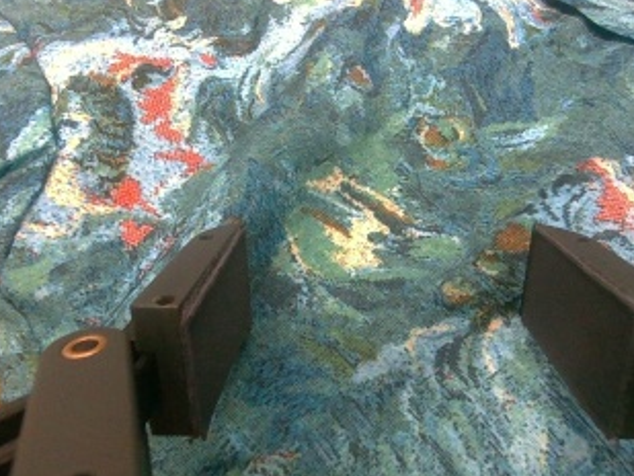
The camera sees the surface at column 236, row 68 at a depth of 144mm.
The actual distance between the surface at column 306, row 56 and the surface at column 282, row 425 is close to 104mm.
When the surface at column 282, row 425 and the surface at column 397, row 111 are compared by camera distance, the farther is the surface at column 397, row 111.
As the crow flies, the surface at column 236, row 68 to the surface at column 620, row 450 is 144mm.
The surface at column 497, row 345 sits 99mm from the camera.
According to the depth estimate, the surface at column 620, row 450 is 86mm from the camera.
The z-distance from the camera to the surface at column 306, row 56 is 136mm.
